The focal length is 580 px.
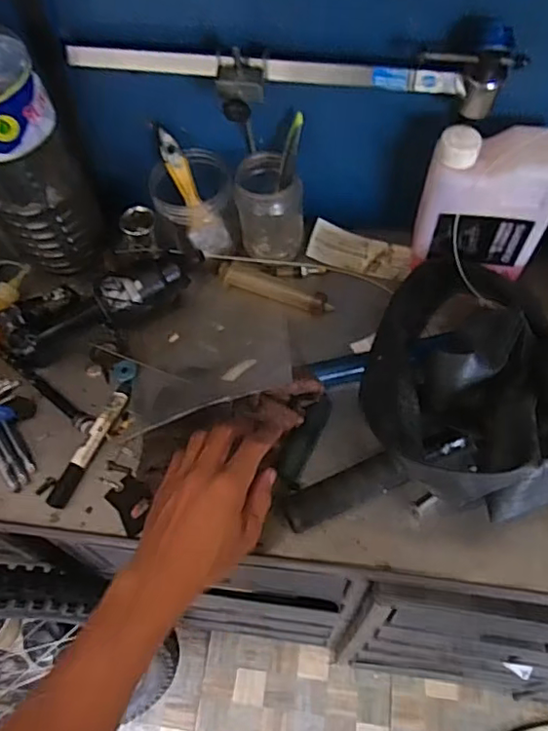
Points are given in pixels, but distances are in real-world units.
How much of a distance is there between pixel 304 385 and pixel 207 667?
908 millimetres

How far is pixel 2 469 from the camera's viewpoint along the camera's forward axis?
1.877 feet

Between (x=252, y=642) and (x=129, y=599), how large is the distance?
36.56 inches

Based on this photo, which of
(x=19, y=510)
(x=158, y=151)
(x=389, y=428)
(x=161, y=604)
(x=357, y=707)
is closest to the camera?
(x=161, y=604)

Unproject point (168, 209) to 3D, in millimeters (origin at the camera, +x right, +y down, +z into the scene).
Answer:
(-118, -175, 649)

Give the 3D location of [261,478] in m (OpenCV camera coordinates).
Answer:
(-0.010, 0.096, 0.495)

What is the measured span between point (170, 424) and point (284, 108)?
13.63 inches

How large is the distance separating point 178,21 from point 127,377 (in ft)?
1.15

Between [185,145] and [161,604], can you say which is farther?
[185,145]

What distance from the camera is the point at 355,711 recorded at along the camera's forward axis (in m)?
1.18

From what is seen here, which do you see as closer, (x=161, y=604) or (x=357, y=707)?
(x=161, y=604)

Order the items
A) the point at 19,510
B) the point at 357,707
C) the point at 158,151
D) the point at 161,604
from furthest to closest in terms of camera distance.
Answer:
the point at 357,707 > the point at 158,151 > the point at 19,510 > the point at 161,604

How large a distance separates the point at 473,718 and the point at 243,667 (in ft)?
1.55

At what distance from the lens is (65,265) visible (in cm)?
71.2

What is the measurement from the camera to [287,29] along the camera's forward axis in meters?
0.53

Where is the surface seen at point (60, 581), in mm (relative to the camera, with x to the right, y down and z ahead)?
(-296, 300, 805)

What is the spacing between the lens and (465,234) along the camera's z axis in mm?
608

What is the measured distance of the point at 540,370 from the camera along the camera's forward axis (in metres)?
0.51

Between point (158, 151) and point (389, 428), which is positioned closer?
point (389, 428)

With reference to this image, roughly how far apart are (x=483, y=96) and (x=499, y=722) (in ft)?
3.86

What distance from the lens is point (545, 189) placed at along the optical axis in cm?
54.9

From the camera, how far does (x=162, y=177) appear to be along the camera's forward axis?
0.65 m

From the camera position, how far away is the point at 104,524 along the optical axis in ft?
1.81
